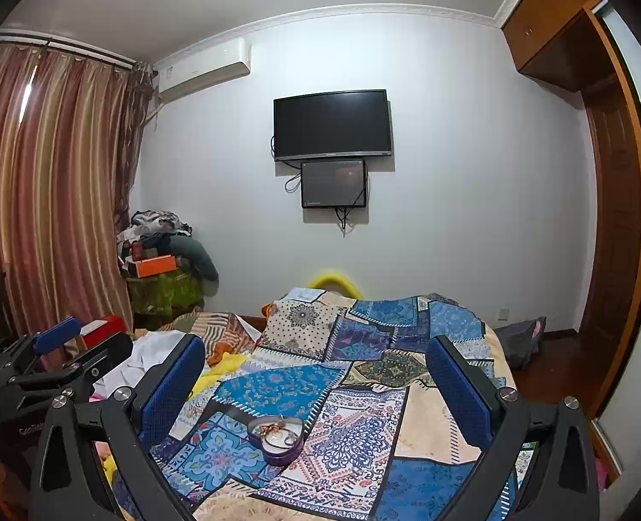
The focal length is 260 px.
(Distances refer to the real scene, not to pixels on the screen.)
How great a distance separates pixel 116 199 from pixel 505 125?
293.6cm

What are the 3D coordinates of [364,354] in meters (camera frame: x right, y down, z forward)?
(0.135, 0.287, 0.764)

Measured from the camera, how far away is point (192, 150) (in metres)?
1.746

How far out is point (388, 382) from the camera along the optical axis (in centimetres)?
53.7

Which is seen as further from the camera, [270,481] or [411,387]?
[411,387]

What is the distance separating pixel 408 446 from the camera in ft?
1.022

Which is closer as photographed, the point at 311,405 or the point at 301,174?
the point at 311,405

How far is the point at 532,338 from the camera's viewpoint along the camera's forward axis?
46.80 inches

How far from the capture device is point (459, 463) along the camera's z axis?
259 millimetres

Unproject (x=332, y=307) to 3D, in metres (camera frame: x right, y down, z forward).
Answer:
(0.041, 0.165, 0.915)

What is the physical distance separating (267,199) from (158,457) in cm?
158.8

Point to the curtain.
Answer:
[53, 187]

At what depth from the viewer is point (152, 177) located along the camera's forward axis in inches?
73.40

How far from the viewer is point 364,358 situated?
2.198 ft

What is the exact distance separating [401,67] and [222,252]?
182.5 centimetres

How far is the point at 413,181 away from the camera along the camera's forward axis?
1486 millimetres

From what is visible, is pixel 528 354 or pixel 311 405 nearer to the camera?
pixel 311 405

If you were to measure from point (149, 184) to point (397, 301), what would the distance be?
216.4cm
